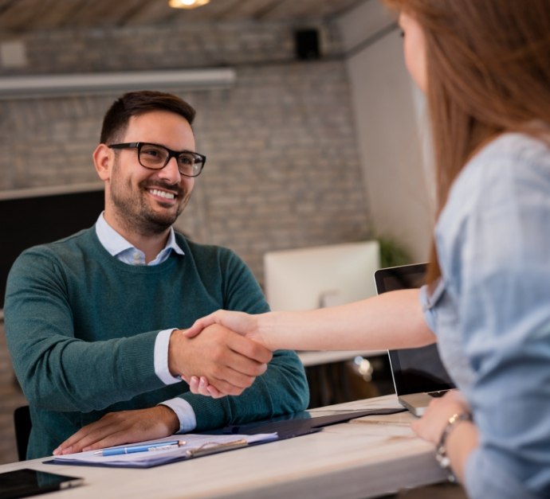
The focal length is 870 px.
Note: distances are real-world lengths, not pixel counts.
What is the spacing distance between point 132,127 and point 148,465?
4.28ft

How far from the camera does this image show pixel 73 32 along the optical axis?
678cm

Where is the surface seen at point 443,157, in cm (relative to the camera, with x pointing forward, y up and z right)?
(107, 11, 21)

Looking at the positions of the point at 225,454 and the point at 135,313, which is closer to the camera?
the point at 225,454

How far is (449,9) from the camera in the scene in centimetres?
103

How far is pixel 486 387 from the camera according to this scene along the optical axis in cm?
92

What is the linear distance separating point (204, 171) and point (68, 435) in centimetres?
508

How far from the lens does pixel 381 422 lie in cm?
160

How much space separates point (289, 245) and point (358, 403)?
518cm

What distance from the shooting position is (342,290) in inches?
175

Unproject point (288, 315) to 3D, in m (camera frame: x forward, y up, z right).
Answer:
(1.69, -0.13, 0.03)

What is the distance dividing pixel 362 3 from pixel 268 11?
80 centimetres

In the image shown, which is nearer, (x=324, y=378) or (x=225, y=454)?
(x=225, y=454)

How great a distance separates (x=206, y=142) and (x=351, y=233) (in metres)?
1.49

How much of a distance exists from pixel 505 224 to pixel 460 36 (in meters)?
0.26

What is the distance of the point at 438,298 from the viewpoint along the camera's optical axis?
3.90 ft

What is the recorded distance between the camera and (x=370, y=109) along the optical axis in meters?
7.36

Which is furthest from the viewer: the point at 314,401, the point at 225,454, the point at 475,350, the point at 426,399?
the point at 314,401

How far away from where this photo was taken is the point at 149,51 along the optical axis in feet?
23.0

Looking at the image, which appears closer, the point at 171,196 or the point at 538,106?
the point at 538,106

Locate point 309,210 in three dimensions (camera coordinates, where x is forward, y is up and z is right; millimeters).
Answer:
(7344, 331, 294)

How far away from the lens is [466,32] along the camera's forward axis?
1.02 m

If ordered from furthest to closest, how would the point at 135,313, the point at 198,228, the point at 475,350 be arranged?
the point at 198,228 → the point at 135,313 → the point at 475,350
